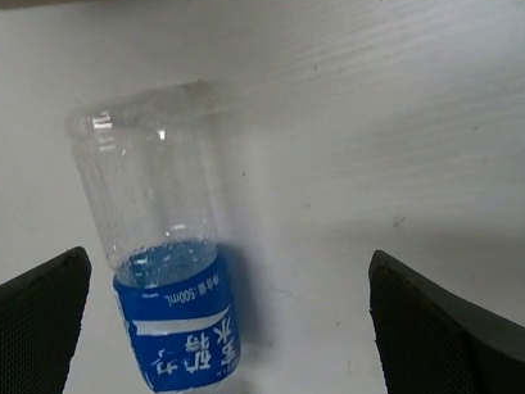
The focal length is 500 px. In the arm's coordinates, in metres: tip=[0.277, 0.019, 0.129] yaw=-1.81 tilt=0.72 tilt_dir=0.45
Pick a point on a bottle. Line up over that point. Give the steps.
Bottle: at (136, 148)
Spot straight below the gripper: (354, 165)
Offset right in the image: about -0.139 m
Offset up in the image: about -0.009 m (measured in the arm's xy plane; from this camera angle, the point appears above the landing spot)
Image right, in the arm's axes = (cos(yaw), sin(yaw)) = (cos(-1.81), sin(-1.81)) = (-0.237, -0.972)
Image up, in the arm's axes = (-sin(yaw), cos(yaw)) = (0.972, -0.237)
Move = offset right * image right + offset up * image up = -0.139 * (-0.237, -0.972) + (-0.009) * (0.972, -0.237) = (0.024, 0.137) m
New position = tip + move = (0.277, 0.019) + (0.024, 0.137) = (0.301, 0.156) m
Distance to move = sqrt(0.024^2 + 0.137^2) = 0.139 m
Lined up before moving (within 0.02 m)? 0.139 >= 0.02, so no
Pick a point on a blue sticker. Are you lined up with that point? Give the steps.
Blue sticker: at (181, 324)
Spot straight below the gripper: (354, 165)
Offset right in the image: about -0.070 m
Offset up in the image: about -0.084 m
Image right, in the arm's axes = (cos(yaw), sin(yaw)) = (cos(-1.81), sin(-1.81)) = (-0.237, -0.972)
Image up, in the arm's axes = (-sin(yaw), cos(yaw)) = (0.972, -0.237)
Move = offset right * image right + offset up * image up = -0.070 * (-0.237, -0.972) + (-0.084) * (0.972, -0.237) = (-0.065, 0.088) m
New position = tip + move = (0.277, 0.019) + (-0.065, 0.088) = (0.212, 0.107) m
Distance to move = sqrt((-0.065)^2 + 0.088^2) = 0.109 m
Lined up (within 0.02 m)? 0.109 >= 0.02, so no
